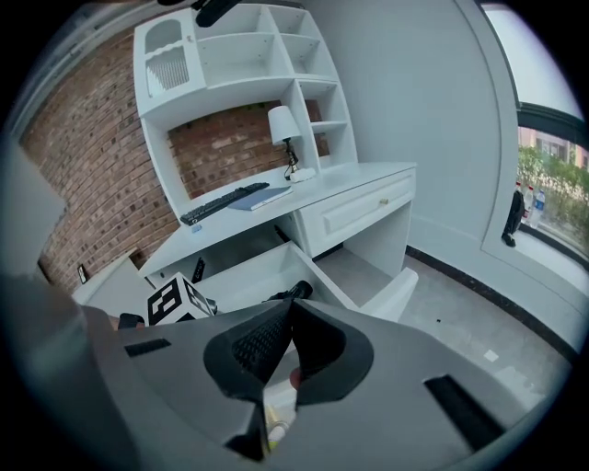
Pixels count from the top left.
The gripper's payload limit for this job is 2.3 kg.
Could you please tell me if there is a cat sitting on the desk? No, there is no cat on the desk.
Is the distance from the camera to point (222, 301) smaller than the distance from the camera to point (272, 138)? yes
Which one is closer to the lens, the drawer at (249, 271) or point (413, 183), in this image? drawer at (249, 271)
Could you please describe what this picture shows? A gripper's wide-angle view shows a white desk with shelves, a lamp, a keyboard and an open drawer, with a brick wall on the left and a window on the right.
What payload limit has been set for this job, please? 2.3 kg
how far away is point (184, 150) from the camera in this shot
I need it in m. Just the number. 0.613
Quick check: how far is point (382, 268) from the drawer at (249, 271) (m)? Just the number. 0.979
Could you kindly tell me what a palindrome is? A palindrome is a word or phrase that reads the same forwards and backwards.
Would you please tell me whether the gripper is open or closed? It looks closed.
